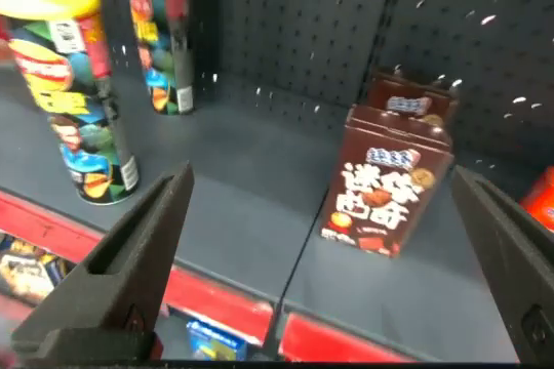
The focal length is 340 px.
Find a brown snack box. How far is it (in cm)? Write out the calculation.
Location: (396, 150)
Edge pixels: (336, 169), (431, 195)
Apparent span = √((431 − 336)² + (195 − 169)²) = 98 px
Actual span ≈ 8.4 cm
Distance = focal length × actual span / apparent span = 340 × 8.4 / 98 = 29.1 cm
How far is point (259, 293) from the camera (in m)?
0.306
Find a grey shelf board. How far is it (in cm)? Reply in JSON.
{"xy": [262, 162], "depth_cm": 43.6}
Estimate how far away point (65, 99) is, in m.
0.264
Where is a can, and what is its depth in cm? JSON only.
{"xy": [159, 15], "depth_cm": 36.9}
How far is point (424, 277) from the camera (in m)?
0.344
